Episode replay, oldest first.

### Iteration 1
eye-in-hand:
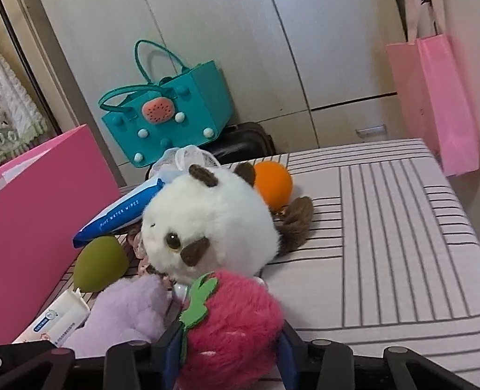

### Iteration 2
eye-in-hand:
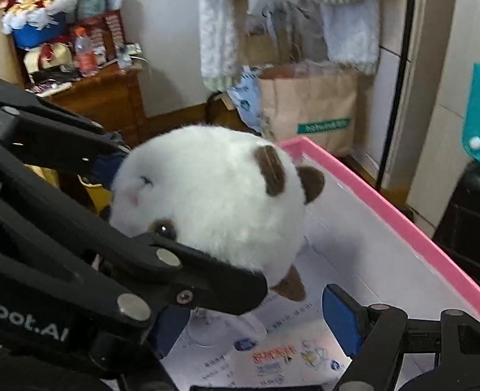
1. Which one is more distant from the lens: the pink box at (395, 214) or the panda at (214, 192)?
The pink box.
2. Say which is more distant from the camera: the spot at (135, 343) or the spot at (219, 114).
The spot at (219, 114).
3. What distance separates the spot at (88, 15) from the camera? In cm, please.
Approx. 106.8 centimeters.
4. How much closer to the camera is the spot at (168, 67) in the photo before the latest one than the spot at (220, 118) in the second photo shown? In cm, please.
61.2 centimeters.
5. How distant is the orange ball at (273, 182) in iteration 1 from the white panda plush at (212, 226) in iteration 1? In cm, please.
Approx. 10.7 centimeters.
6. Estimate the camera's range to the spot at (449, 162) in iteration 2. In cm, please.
Approx. 81.2 centimeters.
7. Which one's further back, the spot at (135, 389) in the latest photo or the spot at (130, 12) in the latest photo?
The spot at (130, 12) in the latest photo.
